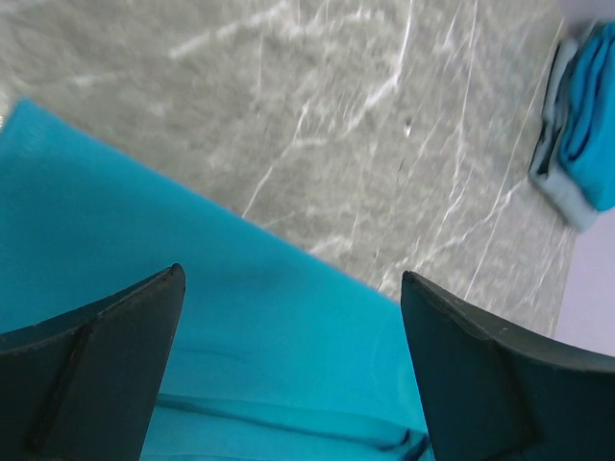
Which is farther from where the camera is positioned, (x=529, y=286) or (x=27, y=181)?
(x=529, y=286)

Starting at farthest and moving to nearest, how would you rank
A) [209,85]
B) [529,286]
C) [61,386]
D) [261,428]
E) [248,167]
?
1. [529,286]
2. [261,428]
3. [248,167]
4. [209,85]
5. [61,386]

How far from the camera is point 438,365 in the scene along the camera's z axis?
0.106m

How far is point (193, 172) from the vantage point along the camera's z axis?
0.190 m

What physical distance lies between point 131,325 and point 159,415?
11.1 centimetres

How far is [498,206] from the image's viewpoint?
0.446 metres

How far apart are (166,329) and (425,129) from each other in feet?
0.897

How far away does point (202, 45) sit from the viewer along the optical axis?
185mm

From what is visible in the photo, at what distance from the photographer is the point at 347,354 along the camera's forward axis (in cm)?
28.9

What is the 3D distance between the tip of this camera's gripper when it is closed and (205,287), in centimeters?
7.0

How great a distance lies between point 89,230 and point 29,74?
63mm

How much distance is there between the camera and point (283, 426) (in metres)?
0.255

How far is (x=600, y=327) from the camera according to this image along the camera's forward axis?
672 mm

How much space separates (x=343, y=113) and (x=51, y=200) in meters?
0.179

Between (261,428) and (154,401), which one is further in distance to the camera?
(261,428)

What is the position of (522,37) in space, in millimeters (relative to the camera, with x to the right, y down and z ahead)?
(250, -225, 429)

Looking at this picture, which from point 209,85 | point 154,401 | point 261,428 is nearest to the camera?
point 154,401

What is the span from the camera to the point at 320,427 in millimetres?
278

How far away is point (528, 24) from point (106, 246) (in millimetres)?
509

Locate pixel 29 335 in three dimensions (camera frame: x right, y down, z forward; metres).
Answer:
(-0.059, 0.022, 0.080)

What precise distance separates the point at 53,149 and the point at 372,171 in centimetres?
20.3

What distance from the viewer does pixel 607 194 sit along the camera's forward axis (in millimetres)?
547

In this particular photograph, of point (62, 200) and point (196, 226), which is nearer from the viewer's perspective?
point (62, 200)

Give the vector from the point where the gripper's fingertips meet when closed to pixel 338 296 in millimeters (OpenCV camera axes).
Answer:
(29, 28, 123)

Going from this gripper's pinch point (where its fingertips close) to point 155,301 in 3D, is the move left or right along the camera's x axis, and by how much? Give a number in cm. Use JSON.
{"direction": "left", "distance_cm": 4.3}

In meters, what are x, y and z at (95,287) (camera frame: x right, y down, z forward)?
(-0.092, 0.024, 0.163)

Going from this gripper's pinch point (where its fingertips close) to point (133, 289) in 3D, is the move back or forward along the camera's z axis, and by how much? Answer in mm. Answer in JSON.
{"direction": "back", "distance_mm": 34}
